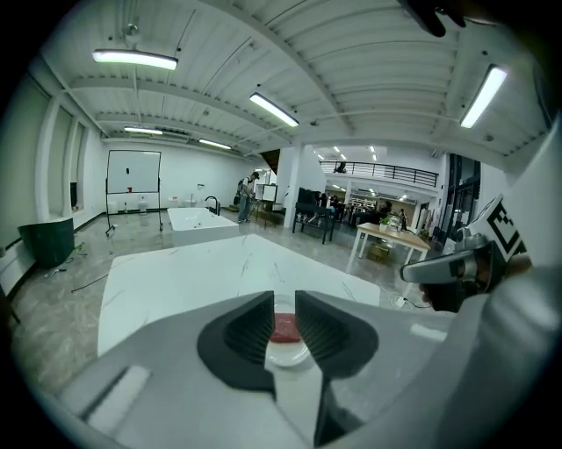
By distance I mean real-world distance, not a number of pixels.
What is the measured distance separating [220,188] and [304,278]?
605.6 cm

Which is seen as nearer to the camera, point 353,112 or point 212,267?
point 212,267

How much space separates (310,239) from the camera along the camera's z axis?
3.342 meters

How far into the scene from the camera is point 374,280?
5.701 ft

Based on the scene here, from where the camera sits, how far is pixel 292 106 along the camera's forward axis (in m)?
2.265

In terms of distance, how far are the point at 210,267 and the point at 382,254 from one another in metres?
2.982

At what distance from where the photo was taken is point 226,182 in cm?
554.1

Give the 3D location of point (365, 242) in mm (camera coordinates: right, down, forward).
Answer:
(1697, 361, 2447)

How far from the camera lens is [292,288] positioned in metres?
0.385

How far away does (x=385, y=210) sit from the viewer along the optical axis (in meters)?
3.427

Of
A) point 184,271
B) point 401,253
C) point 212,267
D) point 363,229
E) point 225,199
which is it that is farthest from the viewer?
point 225,199

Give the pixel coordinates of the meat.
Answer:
(287, 327)

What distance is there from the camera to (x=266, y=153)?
535.7 centimetres

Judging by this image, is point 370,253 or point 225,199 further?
point 225,199

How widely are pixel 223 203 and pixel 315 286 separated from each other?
240.64 inches

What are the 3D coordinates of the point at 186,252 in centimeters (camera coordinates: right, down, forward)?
(-39.9, 11.3, 47.2)

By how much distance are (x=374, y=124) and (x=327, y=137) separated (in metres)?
1.240

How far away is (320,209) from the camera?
3.191 meters
